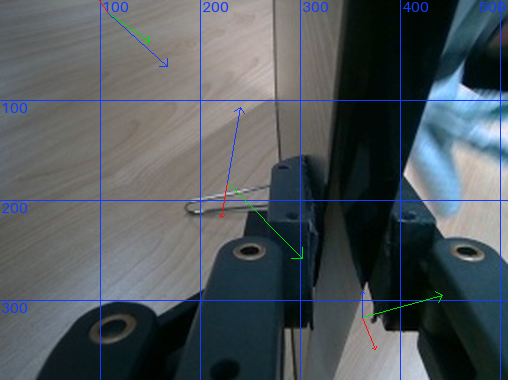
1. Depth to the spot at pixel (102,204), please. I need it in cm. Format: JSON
{"value_cm": 28.1}
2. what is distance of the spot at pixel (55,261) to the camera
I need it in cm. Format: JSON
{"value_cm": 24.9}
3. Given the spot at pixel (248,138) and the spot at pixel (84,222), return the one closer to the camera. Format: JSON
{"value": "spot at pixel (84,222)"}
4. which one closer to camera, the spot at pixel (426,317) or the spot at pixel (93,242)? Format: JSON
{"value": "spot at pixel (426,317)"}
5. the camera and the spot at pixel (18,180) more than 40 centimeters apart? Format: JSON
{"value": false}
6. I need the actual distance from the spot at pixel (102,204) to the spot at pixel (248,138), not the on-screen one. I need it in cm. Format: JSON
{"value_cm": 13.7}
